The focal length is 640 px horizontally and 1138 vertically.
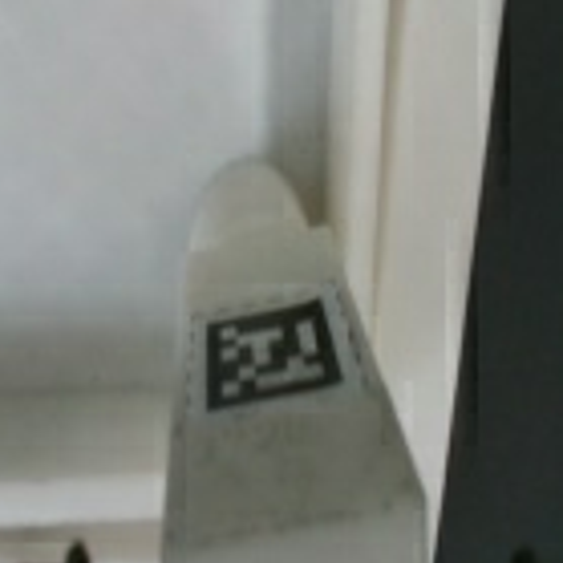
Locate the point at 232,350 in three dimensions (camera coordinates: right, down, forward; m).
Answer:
(-0.008, 0.006, 0.100)

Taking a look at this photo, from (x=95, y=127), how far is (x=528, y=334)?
0.402 feet

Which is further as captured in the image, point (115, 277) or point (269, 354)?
point (115, 277)

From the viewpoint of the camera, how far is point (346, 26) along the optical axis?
142 mm

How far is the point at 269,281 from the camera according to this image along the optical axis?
11.6 centimetres

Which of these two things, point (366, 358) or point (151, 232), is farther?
point (151, 232)

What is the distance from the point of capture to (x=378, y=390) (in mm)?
87

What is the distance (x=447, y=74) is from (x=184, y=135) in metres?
0.06

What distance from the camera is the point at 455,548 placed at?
0.640 ft

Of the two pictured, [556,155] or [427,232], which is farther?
[556,155]

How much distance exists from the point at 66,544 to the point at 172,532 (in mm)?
84

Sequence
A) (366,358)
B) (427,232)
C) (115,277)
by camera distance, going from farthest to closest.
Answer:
(115,277) → (427,232) → (366,358)

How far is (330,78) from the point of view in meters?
0.16

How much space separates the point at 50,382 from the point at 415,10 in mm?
103

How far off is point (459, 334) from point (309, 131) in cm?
4.6

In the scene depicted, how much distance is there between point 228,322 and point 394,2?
0.05m

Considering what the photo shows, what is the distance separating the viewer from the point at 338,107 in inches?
5.88

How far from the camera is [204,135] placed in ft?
0.52

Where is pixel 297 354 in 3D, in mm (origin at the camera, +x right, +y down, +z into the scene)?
(2, 6, 97)

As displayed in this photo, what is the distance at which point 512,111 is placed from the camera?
0.17 meters

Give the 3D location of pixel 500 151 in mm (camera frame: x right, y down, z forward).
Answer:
(58, -19, 173)

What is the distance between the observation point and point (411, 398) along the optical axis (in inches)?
5.83

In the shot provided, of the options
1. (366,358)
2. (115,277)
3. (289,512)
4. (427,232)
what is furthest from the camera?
(115,277)
